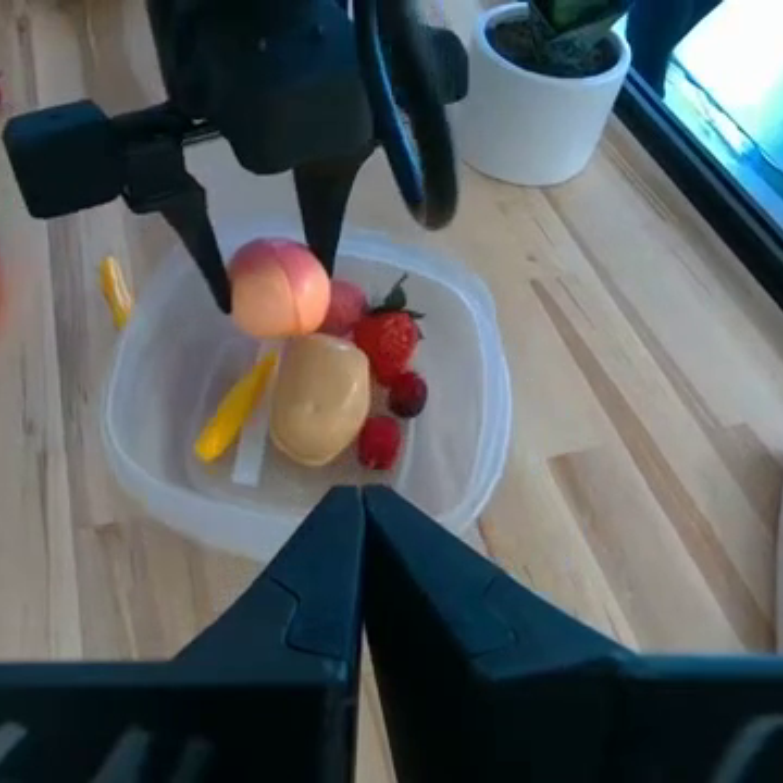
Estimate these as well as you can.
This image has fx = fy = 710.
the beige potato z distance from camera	31.5 cm
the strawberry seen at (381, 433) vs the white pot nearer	the strawberry
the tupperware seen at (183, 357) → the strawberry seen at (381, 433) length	11.2 cm
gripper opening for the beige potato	4.2 cm
